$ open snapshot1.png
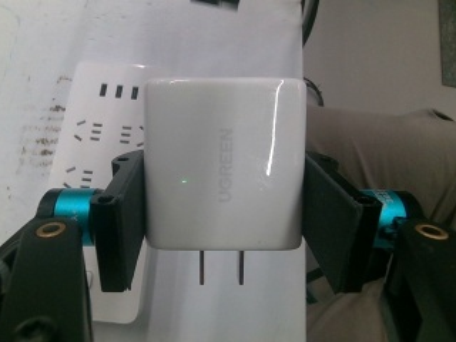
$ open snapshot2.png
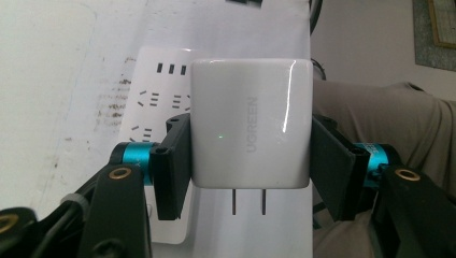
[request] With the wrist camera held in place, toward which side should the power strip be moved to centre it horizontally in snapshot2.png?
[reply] right
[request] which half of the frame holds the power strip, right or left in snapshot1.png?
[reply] left
